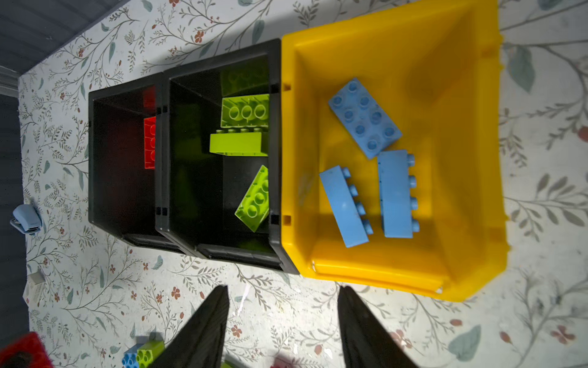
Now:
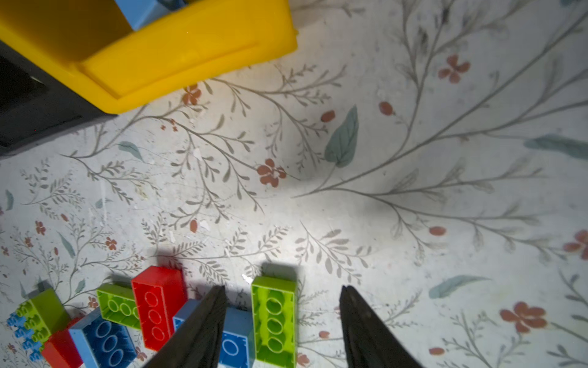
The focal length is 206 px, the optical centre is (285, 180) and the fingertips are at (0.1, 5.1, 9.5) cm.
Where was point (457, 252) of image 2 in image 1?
out of view
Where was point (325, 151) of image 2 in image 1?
[449, 344]
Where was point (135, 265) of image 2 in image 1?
[251, 356]
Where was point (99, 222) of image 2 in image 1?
[232, 311]
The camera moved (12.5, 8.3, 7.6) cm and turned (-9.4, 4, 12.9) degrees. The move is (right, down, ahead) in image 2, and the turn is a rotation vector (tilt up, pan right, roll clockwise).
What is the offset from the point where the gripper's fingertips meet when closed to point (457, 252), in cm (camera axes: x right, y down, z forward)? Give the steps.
In image 1: out of view, so can't triangulate
Estimated depth ≈ 11.9 cm
Right of the camera ≈ 10.0 cm
Down from the camera ≈ 3.9 cm
Offset = (right, down, depth) − fingertips = (10.0, 3.9, 11.9) − (0.1, 5.1, 9.5) = (9.9, -1.2, 2.4) cm
Between the fingers? no
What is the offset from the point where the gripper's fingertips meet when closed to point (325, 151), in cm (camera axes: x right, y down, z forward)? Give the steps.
In image 1: (449, 344)
Lens distortion: small
Without the rotation = (449, 344) rotated by (9.4, -4, -12.9) degrees = (438, 256)
Disparity in x = 438 − 325 = 113 px
Pixels from centre = 438 − 285 = 153 px
Depth = (focal length × move right − pixels from centre × move ahead) / disparity = (206 × 12.5 − 153 × 7.6) / 113 = (2575 − 1162.8) / 113 = 1412.2 / 113 = 12.5 cm
Right of the camera = (x − centre x) × depth / focal length = (325 − 285) × 12.5 / 206 = 2.4 cm
Down from the camera = (y − centre y) × depth / focal length = (151 − 180) × 12.5 / 206 = -1.8 cm
Offset = (right, down, depth) − fingertips = (2.4, -1.8, 12.5) − (0.1, 5.1, 9.5) = (2.3, -6.9, 3.0) cm
Between the fingers? no
